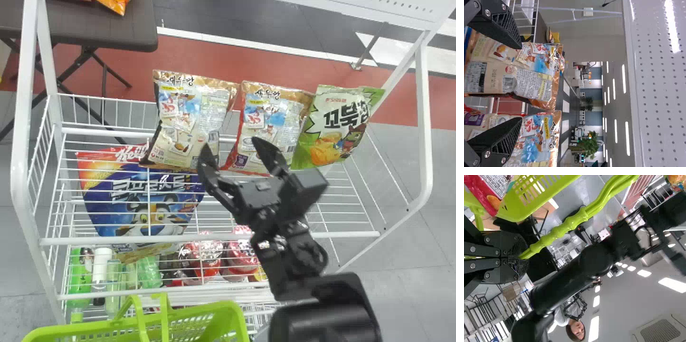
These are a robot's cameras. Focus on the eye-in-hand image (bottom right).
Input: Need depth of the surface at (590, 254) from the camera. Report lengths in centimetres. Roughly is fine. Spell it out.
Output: Thirty centimetres
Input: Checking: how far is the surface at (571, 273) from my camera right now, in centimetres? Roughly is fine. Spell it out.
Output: Thirty-one centimetres
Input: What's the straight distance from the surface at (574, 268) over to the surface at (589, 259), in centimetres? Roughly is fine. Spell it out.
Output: Four centimetres
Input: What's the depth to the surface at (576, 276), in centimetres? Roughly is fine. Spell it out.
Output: Thirty-one centimetres
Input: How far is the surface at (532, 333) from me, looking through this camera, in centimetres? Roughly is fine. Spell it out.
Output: Thirty-four centimetres
